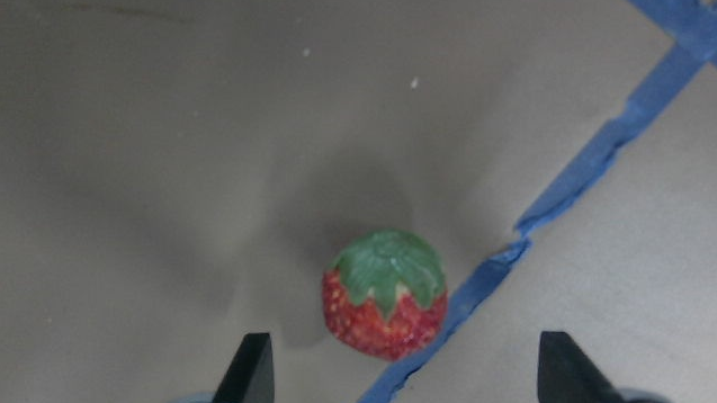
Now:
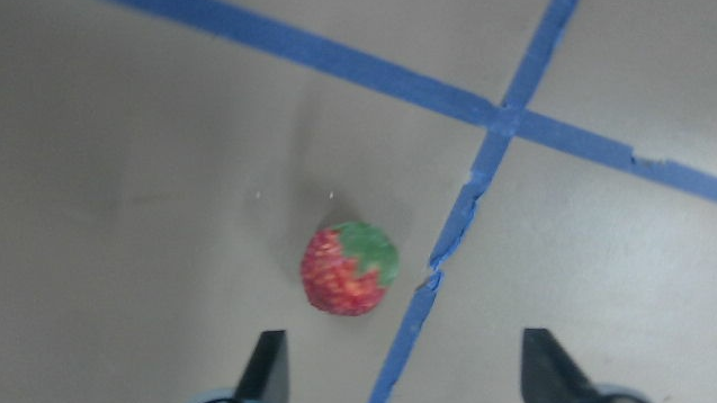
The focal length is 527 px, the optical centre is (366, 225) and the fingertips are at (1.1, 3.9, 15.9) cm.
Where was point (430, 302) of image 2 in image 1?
[498, 278]
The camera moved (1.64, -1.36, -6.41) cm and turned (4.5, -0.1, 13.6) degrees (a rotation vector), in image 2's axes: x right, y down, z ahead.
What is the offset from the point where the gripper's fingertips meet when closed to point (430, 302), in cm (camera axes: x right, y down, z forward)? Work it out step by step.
Match in image 1: (498, 278)
Lens distortion: small
Corrected for the turn = (498, 278) rotated by (-4.5, 0.1, -13.6) degrees = (514, 287)
Shift in x = 514 - 430 = 84 px
Pixels from centre = 514 - 366 = 148 px
Depth = (focal length * move right - pixels from centre * move ahead) / shift = (527 * 1.64 - 148 * (-6.41)) / 84 = (864.28 - (-948.68)) / 84 = 1812.96 / 84 = 21.6 cm
Right of the camera = (x - centre x) * depth / focal length = (430 - 366) * 21.6 / 527 = 2.6 cm
Down from the camera = (y - centre y) * depth / focal length = (302 - 225) * 21.6 / 527 = 3.2 cm
Offset = (right, down, depth) - fingertips = (2.6, 3.2, 21.6) - (1.1, 3.9, 15.9) = (1.5, -0.7, 5.7) cm
Is that point where the fingertips would close? no
